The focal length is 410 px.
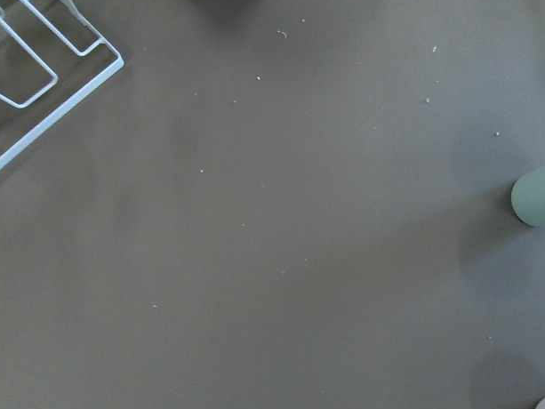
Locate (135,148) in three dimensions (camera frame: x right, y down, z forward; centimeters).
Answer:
(-13.0, -5.3, 39.6)

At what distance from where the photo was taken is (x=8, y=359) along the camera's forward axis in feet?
1.184

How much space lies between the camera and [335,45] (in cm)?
43.3

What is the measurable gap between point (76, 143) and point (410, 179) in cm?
32.9

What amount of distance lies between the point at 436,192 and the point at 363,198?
0.259 feet

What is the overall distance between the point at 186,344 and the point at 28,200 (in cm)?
19.5

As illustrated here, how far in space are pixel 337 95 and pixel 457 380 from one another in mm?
310

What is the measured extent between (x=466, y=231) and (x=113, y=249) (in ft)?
1.149

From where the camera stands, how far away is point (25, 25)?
1.300ft

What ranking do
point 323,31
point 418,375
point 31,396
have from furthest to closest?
1. point 323,31
2. point 418,375
3. point 31,396

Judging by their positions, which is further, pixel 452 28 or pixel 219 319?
pixel 452 28

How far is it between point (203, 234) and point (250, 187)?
64 millimetres

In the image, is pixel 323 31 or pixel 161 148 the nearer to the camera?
pixel 161 148

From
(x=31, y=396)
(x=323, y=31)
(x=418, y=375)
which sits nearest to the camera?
(x=31, y=396)

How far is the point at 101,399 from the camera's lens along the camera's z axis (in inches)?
14.41

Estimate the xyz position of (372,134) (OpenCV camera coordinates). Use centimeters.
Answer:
(10.3, -7.2, 42.7)

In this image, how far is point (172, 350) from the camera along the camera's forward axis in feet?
1.240

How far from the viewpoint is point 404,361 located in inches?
15.84

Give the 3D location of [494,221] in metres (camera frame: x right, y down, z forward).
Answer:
(0.233, 0.018, 0.431)

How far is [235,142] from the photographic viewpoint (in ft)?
1.339

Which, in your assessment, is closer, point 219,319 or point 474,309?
point 219,319

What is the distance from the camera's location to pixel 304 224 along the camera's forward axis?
1.335 ft

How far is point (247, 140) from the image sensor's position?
410 millimetres
